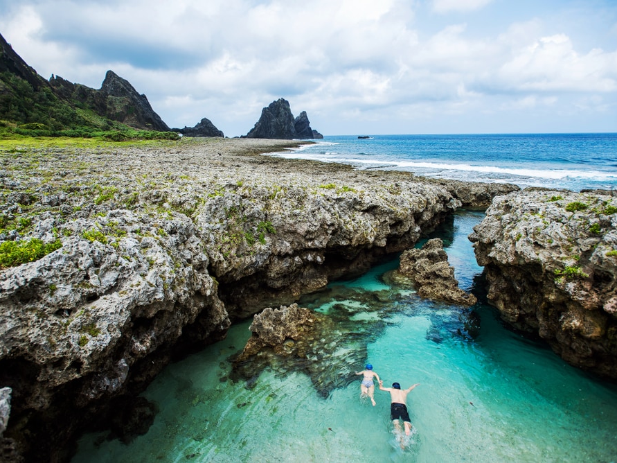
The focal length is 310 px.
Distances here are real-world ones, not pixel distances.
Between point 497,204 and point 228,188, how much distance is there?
16065 mm

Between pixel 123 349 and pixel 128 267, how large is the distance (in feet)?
8.23

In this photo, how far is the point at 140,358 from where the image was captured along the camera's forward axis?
34.4 ft

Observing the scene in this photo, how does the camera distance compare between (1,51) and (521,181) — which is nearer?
(521,181)

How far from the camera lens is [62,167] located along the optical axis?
20.5 m

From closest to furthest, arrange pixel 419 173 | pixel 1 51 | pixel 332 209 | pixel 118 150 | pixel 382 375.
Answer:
1. pixel 382 375
2. pixel 332 209
3. pixel 118 150
4. pixel 419 173
5. pixel 1 51

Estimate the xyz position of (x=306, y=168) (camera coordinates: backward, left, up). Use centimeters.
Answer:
(-4749, 36, 979)

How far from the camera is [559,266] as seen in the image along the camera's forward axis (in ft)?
41.3

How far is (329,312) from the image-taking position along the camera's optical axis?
16.6 meters

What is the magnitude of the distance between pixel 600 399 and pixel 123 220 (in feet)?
62.2

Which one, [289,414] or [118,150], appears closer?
[289,414]

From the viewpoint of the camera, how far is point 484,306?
1762 centimetres

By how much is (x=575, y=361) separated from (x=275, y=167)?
1520 inches

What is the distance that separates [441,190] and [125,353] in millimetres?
32703

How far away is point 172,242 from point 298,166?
3959 cm

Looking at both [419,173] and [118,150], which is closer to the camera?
[118,150]

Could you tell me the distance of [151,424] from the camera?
10342 mm

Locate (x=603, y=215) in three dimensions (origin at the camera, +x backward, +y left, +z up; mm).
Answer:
(-12516, -11863, 636)

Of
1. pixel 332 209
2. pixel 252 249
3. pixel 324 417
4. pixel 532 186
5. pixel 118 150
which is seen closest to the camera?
pixel 324 417

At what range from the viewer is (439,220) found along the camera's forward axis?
32556 millimetres

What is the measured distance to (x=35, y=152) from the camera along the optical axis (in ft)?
92.9

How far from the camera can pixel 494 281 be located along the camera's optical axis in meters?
17.5

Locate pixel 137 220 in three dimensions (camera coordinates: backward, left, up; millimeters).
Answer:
(-12285, 6854, 466)
